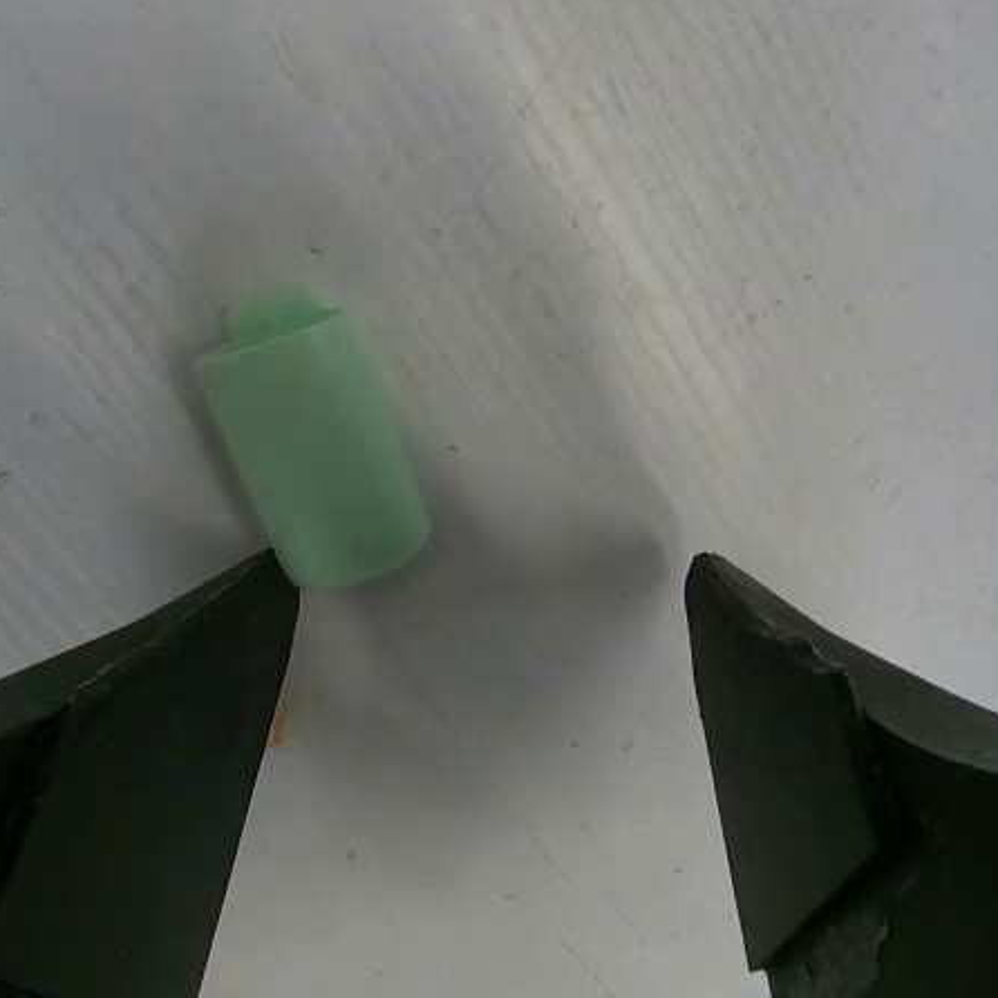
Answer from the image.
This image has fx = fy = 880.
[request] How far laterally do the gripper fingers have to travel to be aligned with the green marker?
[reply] left 2.8 cm
